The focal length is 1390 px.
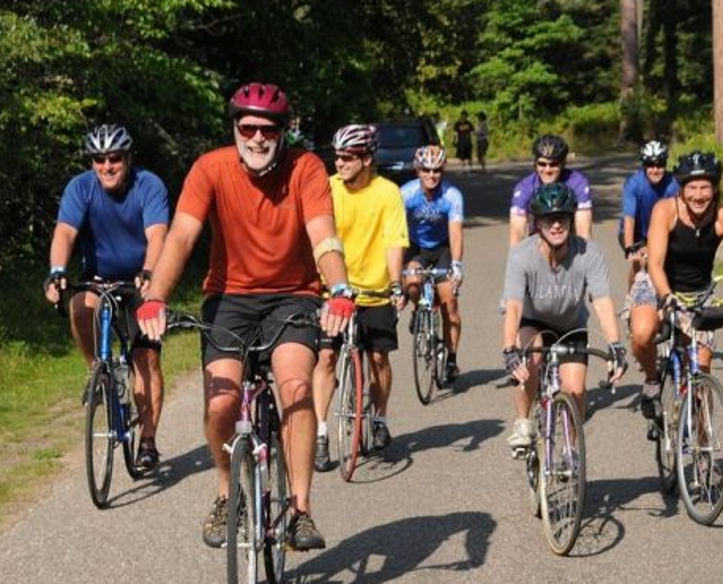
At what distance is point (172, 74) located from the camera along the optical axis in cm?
1707

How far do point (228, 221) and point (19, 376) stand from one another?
7.08 metres

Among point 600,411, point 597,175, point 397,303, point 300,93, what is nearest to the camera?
point 397,303

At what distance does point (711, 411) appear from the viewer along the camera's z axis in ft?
25.2

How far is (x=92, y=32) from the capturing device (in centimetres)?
1570

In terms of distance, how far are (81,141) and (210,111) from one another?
294cm

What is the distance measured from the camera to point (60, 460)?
980cm

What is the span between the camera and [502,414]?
11029 mm

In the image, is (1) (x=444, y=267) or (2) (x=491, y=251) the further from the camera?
(2) (x=491, y=251)

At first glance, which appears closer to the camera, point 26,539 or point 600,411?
point 26,539

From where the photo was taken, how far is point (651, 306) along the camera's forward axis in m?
8.68

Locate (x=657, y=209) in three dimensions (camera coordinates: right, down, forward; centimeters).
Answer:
(185, -52, 862)

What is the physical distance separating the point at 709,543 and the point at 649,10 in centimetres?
5915

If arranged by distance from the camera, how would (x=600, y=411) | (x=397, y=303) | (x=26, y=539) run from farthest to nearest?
(x=600, y=411), (x=397, y=303), (x=26, y=539)

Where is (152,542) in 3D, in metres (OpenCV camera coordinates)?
(-1.13, 1.35, 7.56)

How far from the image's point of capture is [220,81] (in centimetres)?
2041

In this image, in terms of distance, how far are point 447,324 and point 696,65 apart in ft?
162

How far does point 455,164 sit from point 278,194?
46126 millimetres

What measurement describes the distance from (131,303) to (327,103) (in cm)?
1660

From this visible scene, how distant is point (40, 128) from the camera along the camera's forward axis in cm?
1465

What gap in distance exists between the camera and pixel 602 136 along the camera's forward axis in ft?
187

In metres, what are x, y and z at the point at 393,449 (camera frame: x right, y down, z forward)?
(0.23, 1.12, 9.90)

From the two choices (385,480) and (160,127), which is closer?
(385,480)
